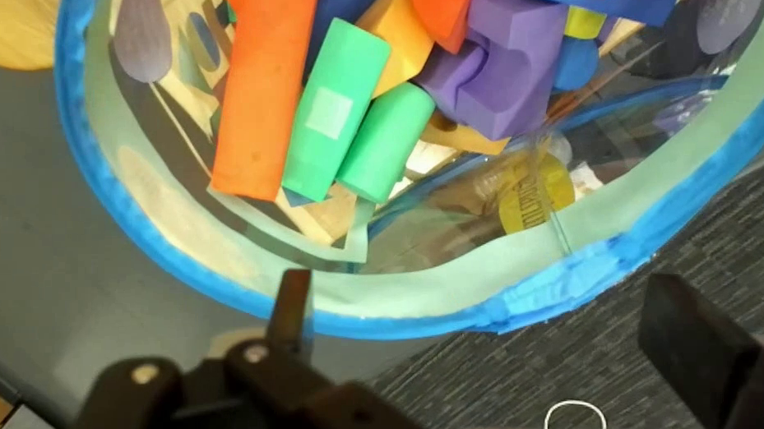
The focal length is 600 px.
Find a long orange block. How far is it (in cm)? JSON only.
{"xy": [271, 71], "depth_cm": 31.5}
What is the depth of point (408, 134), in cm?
38.0
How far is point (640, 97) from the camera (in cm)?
32.3
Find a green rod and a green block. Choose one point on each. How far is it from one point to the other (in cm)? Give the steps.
Green rod: pixel (389, 141), depth ~ 37.7 cm
Green block: pixel (338, 113), depth ~ 35.5 cm
Difference in the image plane ~ 3.4 cm
Depth difference = 37.7 - 35.5 = 2.2 cm
Total distance = sqrt(difference in the image plane**2 + depth difference**2) = sqrt(3.4**2 + 2.2**2) = 4.0 cm
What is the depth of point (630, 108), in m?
0.33
